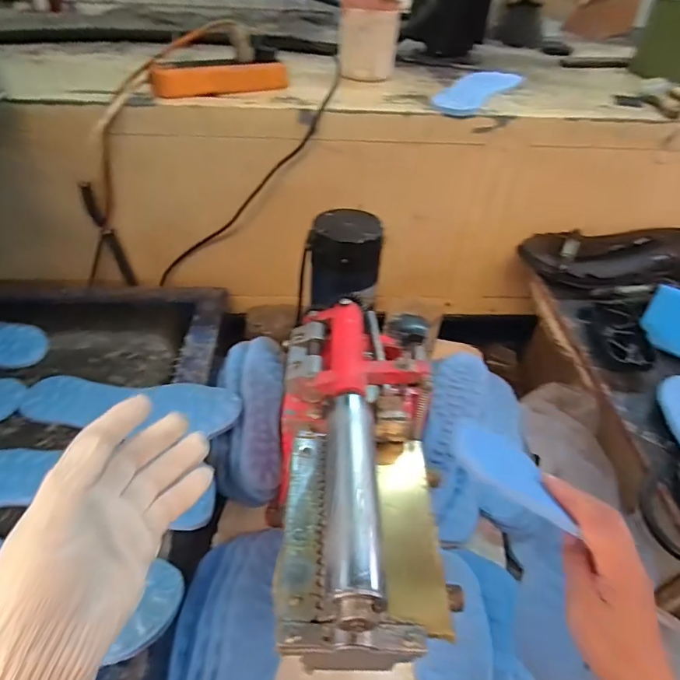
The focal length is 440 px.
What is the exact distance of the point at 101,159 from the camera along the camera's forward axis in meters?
0.595

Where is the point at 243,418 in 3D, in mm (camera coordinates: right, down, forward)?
(-122, 101, 557)

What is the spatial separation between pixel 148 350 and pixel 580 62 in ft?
3.337

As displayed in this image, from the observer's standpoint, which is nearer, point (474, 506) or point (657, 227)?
point (474, 506)

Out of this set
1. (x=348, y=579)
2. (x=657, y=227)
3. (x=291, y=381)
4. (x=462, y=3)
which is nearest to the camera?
(x=348, y=579)

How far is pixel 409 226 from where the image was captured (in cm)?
69.6

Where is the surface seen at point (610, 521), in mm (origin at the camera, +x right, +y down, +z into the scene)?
(203, 137, 329)

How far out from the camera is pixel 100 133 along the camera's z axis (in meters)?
0.570

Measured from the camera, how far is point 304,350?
0.459 m

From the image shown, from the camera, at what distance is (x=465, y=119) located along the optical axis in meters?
0.588

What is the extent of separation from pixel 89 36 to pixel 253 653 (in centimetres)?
102.0

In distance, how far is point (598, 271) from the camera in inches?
24.33

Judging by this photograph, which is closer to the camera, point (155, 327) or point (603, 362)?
point (603, 362)

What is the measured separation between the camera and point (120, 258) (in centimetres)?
69.4

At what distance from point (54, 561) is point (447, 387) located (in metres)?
0.519

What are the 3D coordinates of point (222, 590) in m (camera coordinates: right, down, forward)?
(-0.116, 0.249, 0.434)

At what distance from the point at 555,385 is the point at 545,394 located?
0.070 feet

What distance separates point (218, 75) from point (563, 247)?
21.57 inches

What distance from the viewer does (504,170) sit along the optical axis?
0.636m

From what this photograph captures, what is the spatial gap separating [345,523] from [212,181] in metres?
0.620

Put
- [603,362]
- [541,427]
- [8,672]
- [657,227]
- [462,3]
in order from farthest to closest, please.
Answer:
[462,3], [657,227], [541,427], [603,362], [8,672]

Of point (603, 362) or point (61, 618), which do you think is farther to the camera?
point (603, 362)

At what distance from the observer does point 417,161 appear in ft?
2.066
